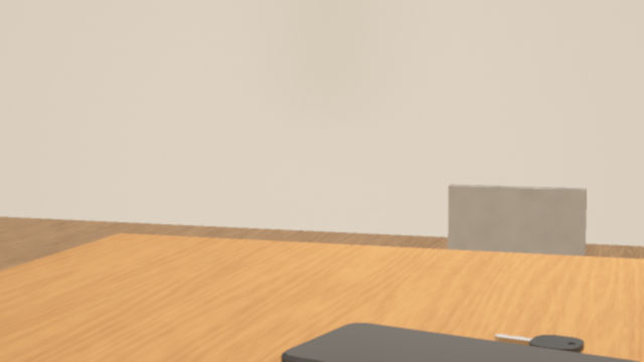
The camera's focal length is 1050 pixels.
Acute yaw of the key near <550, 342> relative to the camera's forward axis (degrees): 61
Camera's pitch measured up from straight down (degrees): 84
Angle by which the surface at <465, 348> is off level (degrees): 0
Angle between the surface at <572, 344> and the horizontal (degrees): 2
